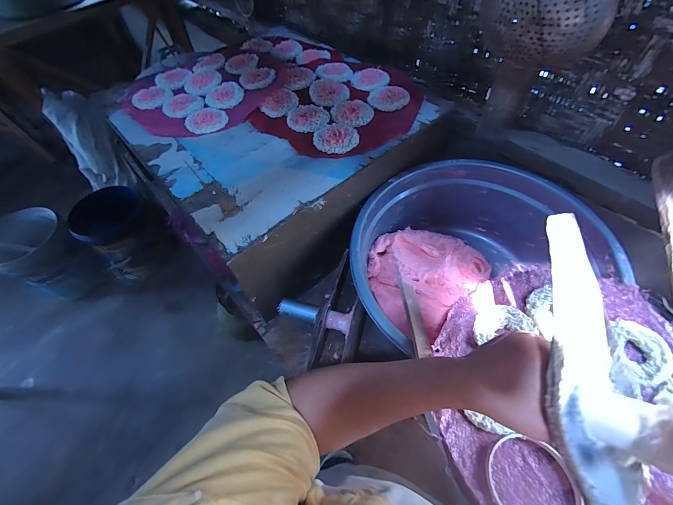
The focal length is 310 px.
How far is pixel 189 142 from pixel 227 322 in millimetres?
846

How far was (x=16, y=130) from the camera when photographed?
1816mm

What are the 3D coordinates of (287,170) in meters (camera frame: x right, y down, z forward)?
(-0.084, -0.140, 0.525)

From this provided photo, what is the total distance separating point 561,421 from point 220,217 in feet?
1.489

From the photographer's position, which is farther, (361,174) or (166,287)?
(166,287)

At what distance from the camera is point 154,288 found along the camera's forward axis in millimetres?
1538

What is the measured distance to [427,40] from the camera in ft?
2.501

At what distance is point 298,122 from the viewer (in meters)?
0.578

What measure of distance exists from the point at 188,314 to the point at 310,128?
1.245 m

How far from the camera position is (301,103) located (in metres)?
0.612

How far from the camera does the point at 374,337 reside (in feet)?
1.959

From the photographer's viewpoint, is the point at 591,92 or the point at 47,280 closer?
the point at 591,92

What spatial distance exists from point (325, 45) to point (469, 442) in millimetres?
849

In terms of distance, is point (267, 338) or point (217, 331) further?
point (217, 331)

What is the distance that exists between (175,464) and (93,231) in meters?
1.466

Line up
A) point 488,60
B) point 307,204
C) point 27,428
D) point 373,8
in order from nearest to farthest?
point 307,204, point 488,60, point 373,8, point 27,428

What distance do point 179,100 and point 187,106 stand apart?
3.3 cm

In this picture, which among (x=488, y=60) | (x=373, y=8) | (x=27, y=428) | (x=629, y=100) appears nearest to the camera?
(x=629, y=100)

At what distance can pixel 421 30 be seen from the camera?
0.760 m

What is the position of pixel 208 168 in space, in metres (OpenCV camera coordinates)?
(-0.223, -0.147, 0.535)

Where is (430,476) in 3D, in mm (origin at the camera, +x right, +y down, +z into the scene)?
(147, 350, 478)

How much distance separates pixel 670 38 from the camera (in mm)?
481

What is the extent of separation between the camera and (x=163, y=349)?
149.6 centimetres
